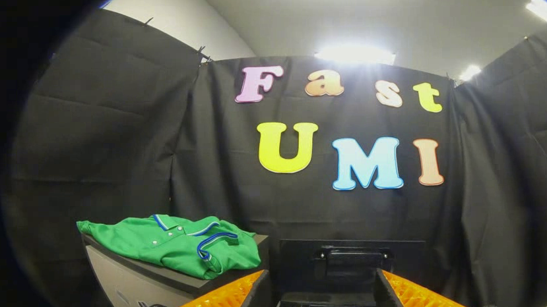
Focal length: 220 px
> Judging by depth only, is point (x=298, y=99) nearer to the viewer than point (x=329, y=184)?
Nope
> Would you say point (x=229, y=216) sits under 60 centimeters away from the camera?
Nope
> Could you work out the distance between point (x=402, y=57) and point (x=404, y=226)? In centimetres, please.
Best guess: 257.6 centimeters.
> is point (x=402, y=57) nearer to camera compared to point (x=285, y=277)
Nope
